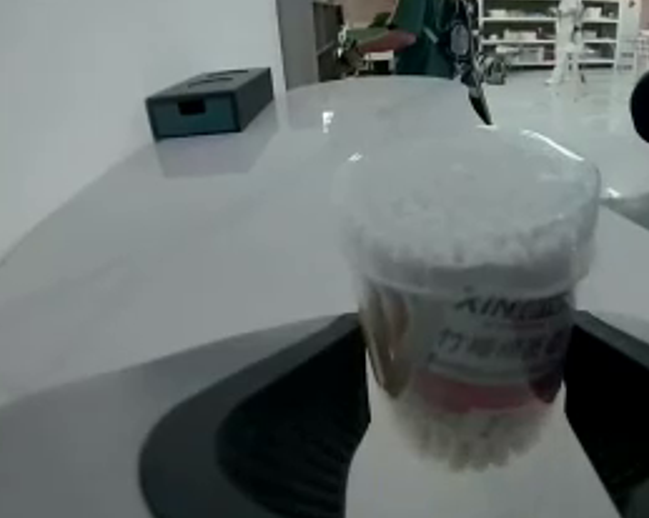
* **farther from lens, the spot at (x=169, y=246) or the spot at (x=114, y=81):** the spot at (x=114, y=81)
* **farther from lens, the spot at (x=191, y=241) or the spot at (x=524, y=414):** the spot at (x=191, y=241)
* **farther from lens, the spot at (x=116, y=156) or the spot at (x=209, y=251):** the spot at (x=116, y=156)
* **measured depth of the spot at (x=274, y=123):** 60.7 centimeters
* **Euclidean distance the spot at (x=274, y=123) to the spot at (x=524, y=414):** 59.5 centimeters
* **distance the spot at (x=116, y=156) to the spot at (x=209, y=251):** 30.9 centimeters
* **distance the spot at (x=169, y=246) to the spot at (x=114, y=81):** 32.0 centimeters
